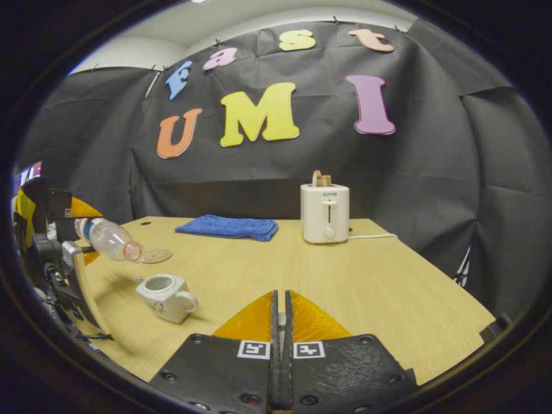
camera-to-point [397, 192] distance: 22.3 inches
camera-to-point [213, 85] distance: 29.6 inches
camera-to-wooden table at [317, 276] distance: 12.1 inches
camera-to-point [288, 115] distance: 25.6 inches
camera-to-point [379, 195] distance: 24.0 inches
